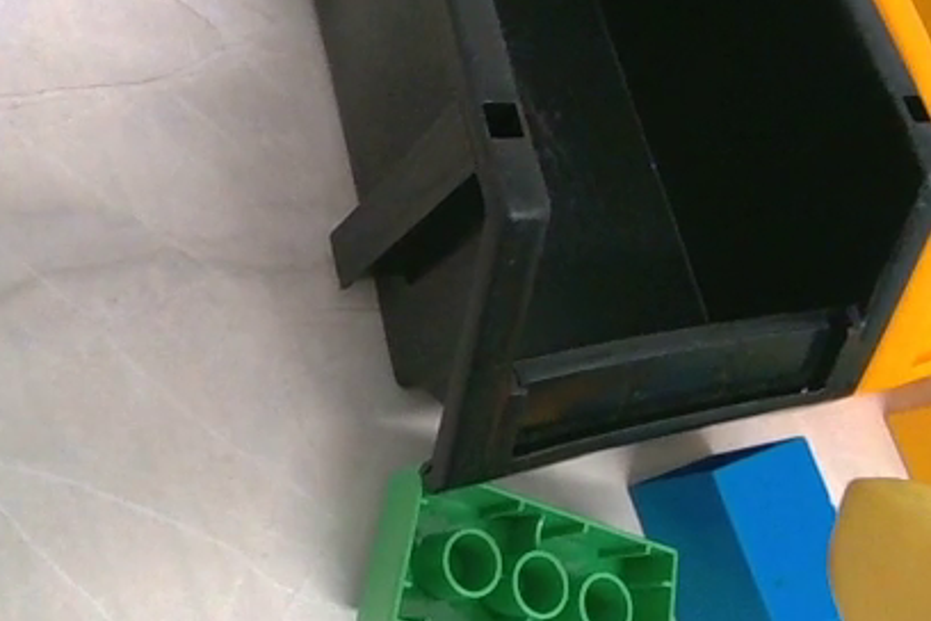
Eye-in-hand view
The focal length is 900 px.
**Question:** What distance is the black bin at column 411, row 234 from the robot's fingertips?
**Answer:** 0.094 m

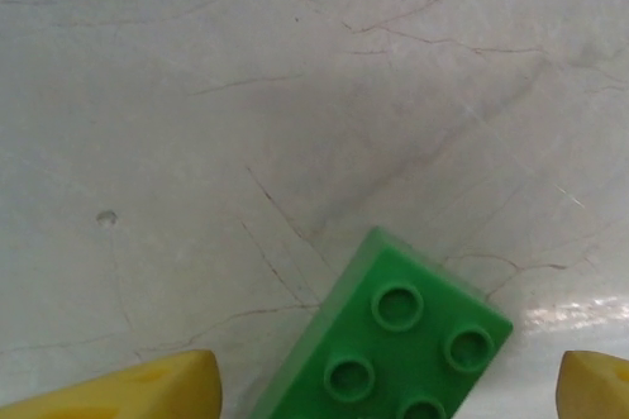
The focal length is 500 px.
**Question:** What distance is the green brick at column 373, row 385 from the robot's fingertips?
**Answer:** 0.003 m

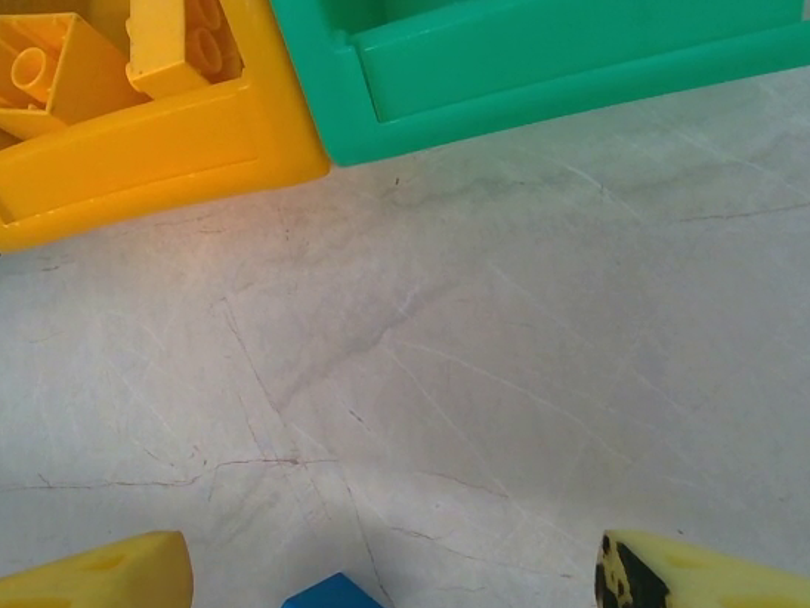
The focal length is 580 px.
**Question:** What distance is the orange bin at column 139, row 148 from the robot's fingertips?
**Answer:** 0.127 m

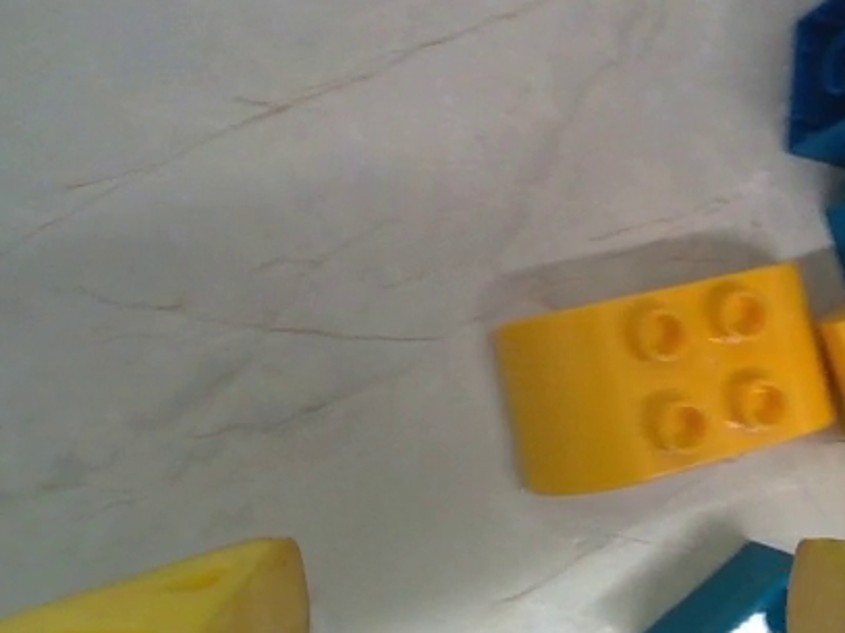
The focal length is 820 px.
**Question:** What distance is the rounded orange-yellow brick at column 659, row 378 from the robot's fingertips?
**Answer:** 0.055 m

